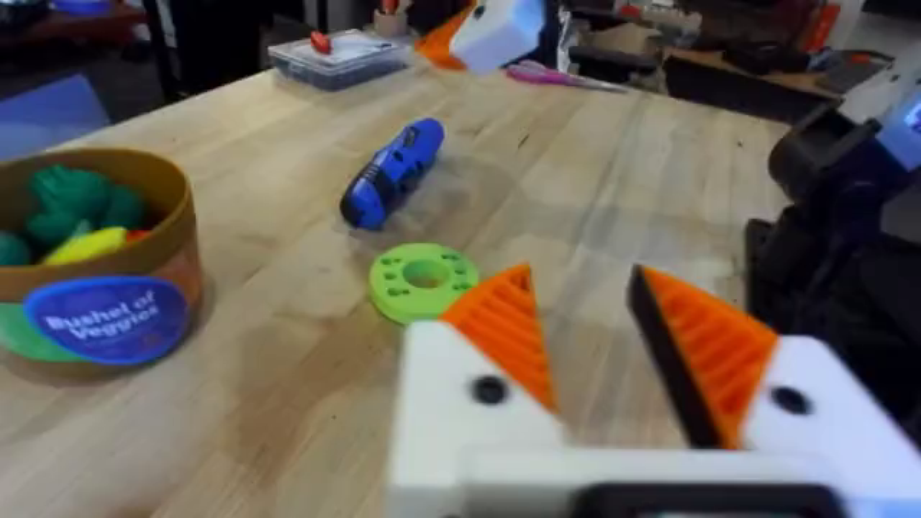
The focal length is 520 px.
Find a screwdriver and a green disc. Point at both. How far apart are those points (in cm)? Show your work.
Screwdriver: at (392, 171), depth ≈ 51.3 cm
Green disc: at (425, 278), depth ≈ 43.5 cm
Offset across the image ≈ 10.9 cm
Depth offset = 51.3 - 43.5 = 7.8 cm
Total distance = sqrt(offset across the image^2 + depth offset^2) = sqrt(10.9^2 + 7.8^2) = 13.4 cm
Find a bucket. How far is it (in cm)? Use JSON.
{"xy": [98, 266], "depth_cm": 27.7}
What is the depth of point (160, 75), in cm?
253.7
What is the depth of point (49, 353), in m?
0.301
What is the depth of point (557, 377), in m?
0.371
